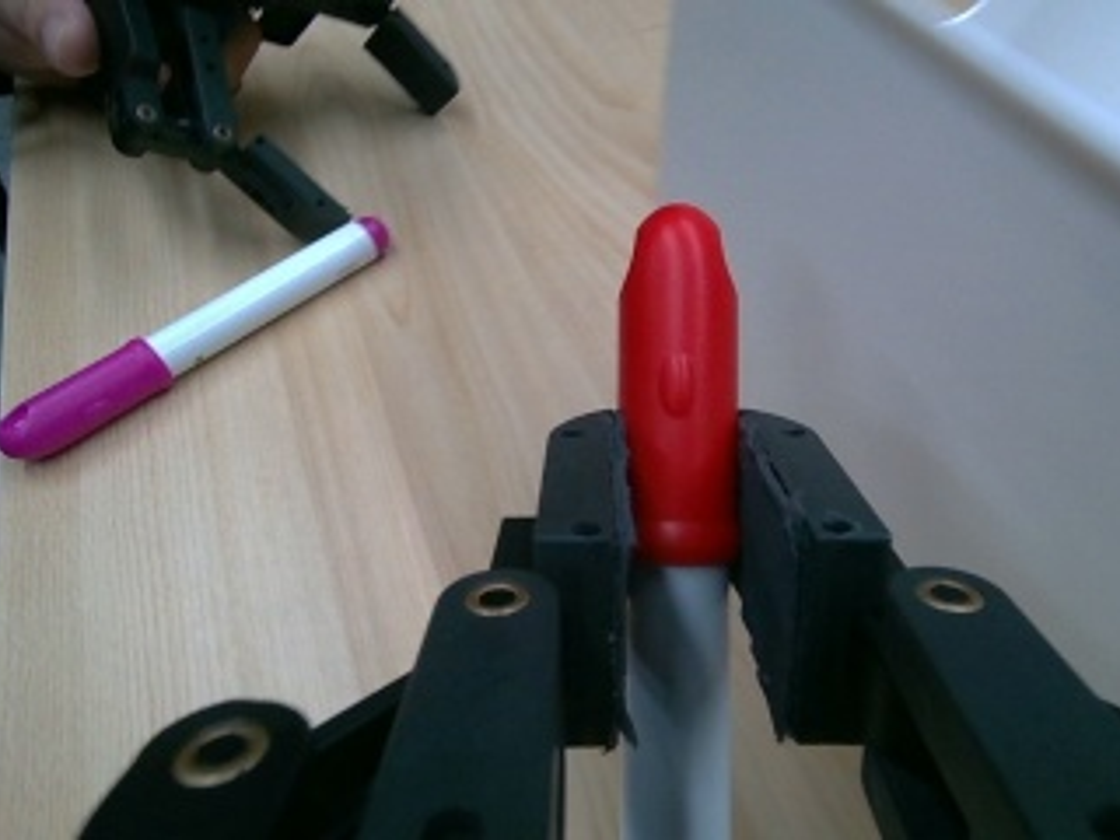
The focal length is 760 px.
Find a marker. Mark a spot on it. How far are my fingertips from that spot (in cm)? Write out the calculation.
Where the fingertips would meet: pixel (671, 464), depth ~ 11.2 cm
Marker: pixel (141, 369), depth ~ 22.8 cm
Ahead = object depth - fingertip depth = 22.8 - 11.2 = 11.6 cm
Right of the fingertips ~ -15.0 cm
Down from the fingertips ~ -2.2 cm
Straight-line distance = sqrt(ahead**2 + right**2 + down**2) = sqrt(11.6**2 + (-15.0)**2 + (-2.2)**2) = 19.1 cm
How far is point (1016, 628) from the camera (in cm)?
6.8
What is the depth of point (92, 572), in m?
0.202
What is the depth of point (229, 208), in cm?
29.6
